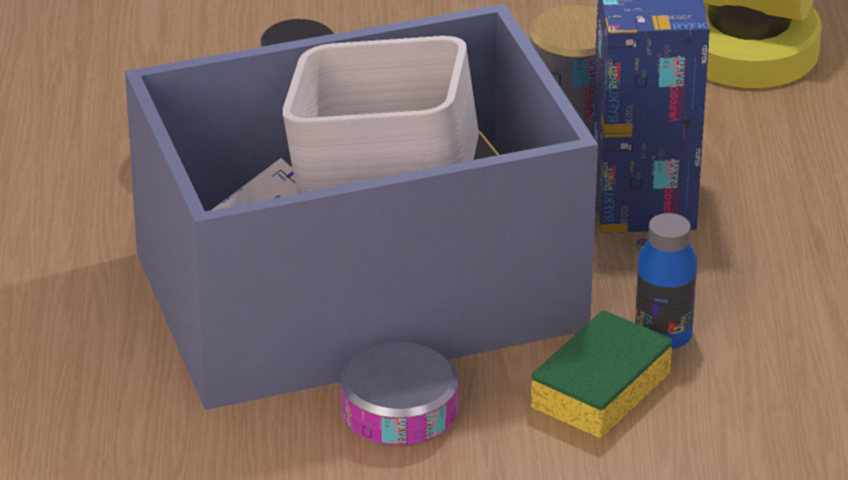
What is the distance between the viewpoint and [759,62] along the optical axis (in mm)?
2629

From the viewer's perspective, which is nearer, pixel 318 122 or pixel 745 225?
pixel 318 122

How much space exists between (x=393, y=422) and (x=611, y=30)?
1.145 ft

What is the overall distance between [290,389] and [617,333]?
244mm

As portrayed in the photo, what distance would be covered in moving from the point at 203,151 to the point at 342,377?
0.772 feet

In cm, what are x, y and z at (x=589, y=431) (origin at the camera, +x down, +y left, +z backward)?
(13.8, -11.9, -228.6)

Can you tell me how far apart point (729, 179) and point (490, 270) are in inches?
12.02

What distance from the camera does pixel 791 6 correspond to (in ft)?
8.542

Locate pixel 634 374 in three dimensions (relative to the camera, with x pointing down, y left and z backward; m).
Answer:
(0.097, -0.152, -2.294)

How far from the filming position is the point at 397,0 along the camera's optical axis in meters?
2.760

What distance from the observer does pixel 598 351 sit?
2.315 meters

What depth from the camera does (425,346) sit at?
7.595 feet

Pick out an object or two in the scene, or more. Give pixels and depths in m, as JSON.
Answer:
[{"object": "box", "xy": [649, 110], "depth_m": 2.419}, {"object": "bin", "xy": [374, 91], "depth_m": 2.397}]

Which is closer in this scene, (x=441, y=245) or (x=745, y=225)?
(x=441, y=245)

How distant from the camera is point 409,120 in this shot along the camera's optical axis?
89.49 inches

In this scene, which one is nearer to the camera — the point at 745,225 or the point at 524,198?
the point at 524,198

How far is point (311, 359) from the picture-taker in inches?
91.18

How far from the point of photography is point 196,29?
8.931ft
